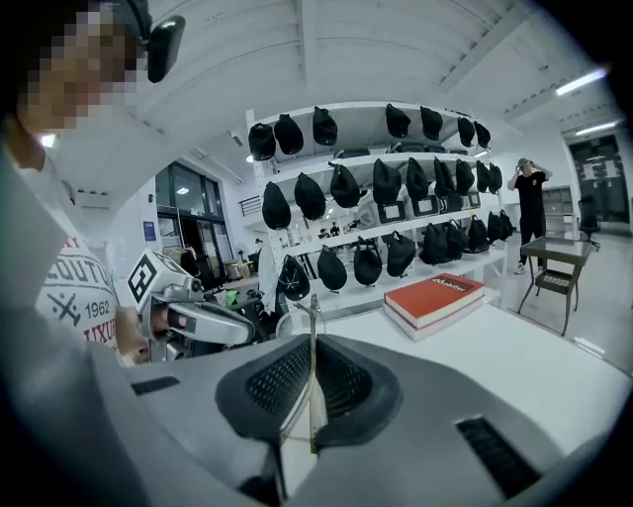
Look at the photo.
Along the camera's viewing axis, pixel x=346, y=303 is 32.9 inches out.
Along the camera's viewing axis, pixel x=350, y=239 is 31.2 inches out.
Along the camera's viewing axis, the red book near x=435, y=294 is 12.8 inches out.
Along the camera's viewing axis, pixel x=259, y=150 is 27.1 inches out.
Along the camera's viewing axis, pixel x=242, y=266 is 191.6 inches out.
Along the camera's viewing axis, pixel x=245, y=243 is 227.5 inches out.
